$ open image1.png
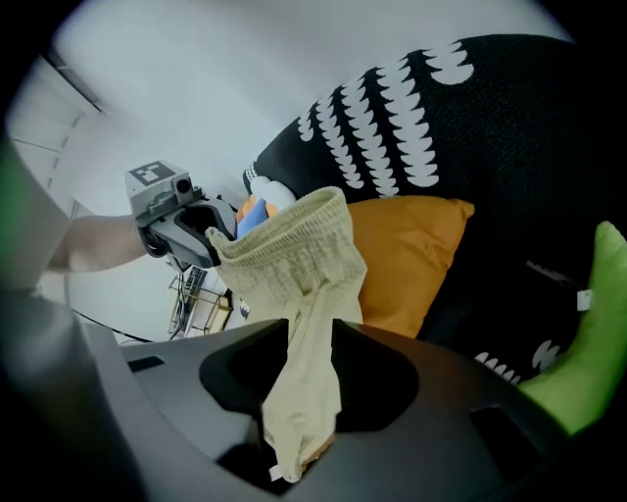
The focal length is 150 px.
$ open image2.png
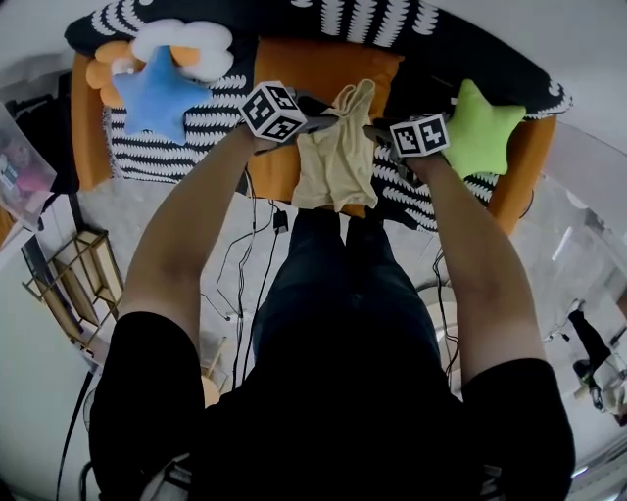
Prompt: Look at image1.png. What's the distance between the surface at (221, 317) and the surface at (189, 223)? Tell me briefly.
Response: Estimated: 189.1 cm.

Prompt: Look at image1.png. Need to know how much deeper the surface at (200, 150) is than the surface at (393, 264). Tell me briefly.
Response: Approximately 65.3 cm.

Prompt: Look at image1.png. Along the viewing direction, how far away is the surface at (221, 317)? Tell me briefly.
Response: Estimated at 154.0 cm.

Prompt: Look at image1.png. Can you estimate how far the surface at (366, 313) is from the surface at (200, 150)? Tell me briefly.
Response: Approximately 138.1 cm.

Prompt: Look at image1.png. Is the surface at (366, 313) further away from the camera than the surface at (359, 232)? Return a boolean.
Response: False

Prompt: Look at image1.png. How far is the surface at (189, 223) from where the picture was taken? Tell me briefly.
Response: 16.3 cm.

